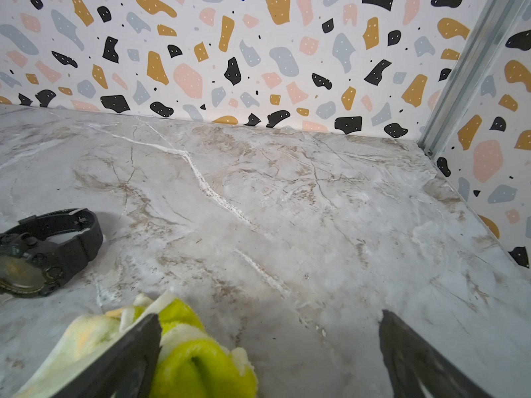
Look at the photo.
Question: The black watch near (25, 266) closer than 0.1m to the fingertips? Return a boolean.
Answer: false

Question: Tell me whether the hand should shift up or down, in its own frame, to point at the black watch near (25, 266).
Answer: down

